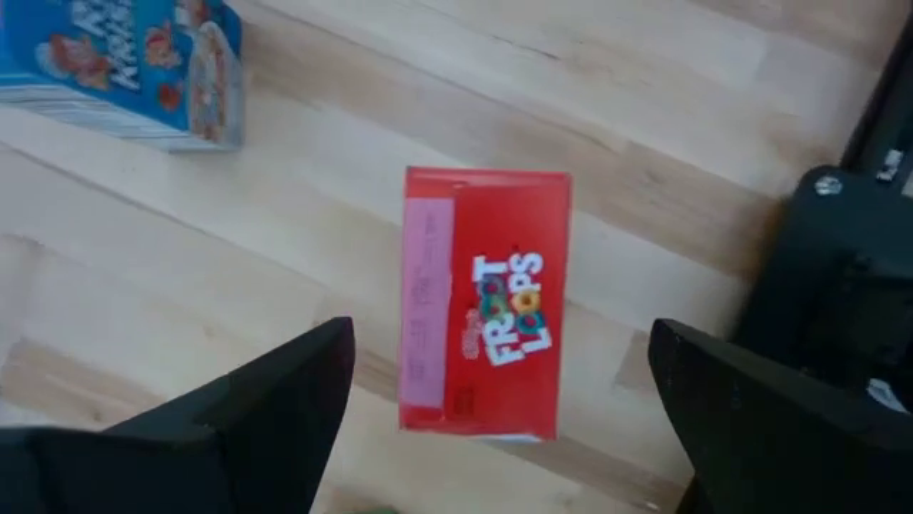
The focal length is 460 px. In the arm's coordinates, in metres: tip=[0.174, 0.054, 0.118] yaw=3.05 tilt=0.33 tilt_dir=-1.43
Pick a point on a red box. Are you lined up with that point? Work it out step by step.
Red box: at (485, 303)
Going straight down, the gripper lands at: (505, 329)
Error right in the picture: about -0.005 m
Error up in the picture: about 0.007 m
Picture right, in the arm's axes = (cos(yaw), sin(yaw)) = (cos(3.05), sin(3.05)) = (-0.996, 0.091)
Picture up, in the arm's axes = (-sin(yaw), cos(yaw)) = (-0.091, -0.996)
Move = error right * picture right + error up * picture up = -0.005 * (-0.996, 0.091) + 0.007 * (-0.091, -0.996) = (0.004, -0.007) m
Goal = tip + move = (0.174, 0.054) + (0.004, -0.007) = (0.178, 0.047) m
Distance to move = sqrt(0.004^2 + (-0.007)^2) = 0.008 m
Lined up (within 0.02 m)? 0.008 < 0.02, so yes
